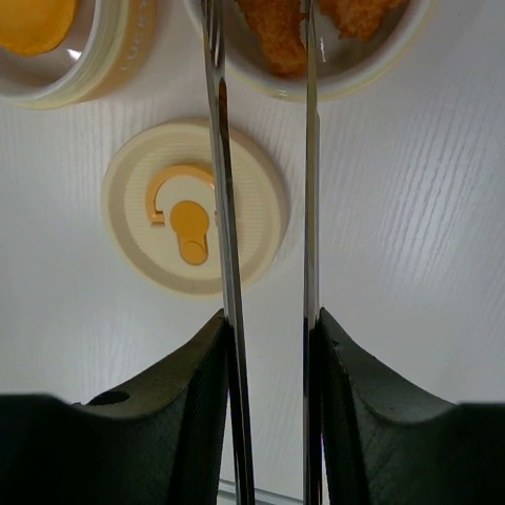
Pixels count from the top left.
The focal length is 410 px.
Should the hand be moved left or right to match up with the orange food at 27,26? Left.
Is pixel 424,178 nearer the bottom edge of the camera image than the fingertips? No.
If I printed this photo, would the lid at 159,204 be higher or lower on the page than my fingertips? Higher.
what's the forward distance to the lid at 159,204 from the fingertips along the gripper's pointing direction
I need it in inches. About 4.2 inches.
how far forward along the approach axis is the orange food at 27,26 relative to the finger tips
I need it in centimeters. About 13.6 centimeters.
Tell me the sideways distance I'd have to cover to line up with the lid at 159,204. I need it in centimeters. Left by 7.3 centimeters.
